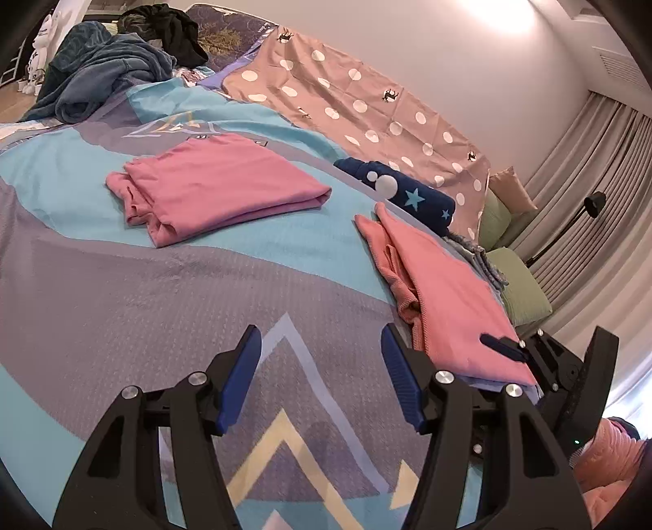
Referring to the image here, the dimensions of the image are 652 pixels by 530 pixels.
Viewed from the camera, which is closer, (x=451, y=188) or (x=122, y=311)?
(x=122, y=311)

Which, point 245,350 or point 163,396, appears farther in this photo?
point 245,350

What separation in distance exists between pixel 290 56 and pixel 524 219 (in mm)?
1734

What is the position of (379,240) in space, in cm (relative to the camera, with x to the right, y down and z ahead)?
(6.8, -2.9, 29.4)

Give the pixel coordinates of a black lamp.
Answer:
(595,202)

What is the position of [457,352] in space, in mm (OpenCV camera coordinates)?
(144, 93, 229)

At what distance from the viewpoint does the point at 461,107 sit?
1.063m

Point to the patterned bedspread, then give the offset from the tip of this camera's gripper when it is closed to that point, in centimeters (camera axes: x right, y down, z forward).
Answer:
(121, 285), offset (-14.2, -2.0, 0.4)

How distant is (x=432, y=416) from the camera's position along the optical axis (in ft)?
0.200

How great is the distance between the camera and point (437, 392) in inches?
2.73

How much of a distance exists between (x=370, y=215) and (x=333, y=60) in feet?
3.387

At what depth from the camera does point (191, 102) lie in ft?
1.608

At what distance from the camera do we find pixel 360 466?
0.107 m

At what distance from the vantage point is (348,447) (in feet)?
0.373

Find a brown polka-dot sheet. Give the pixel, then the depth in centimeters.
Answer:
(357,101), 94.8 centimeters

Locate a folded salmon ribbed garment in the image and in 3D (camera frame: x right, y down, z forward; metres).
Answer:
(439, 297), at (0.150, 0.041, 0.296)

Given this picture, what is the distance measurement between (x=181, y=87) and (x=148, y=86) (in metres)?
0.143

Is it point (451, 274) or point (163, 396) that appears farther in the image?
point (451, 274)

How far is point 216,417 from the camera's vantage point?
2.36 inches

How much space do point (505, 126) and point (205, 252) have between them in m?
1.795

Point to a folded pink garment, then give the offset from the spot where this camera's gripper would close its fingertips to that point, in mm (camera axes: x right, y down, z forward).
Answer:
(219,187), offset (-112, -118, 114)

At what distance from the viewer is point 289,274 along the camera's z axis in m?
0.194
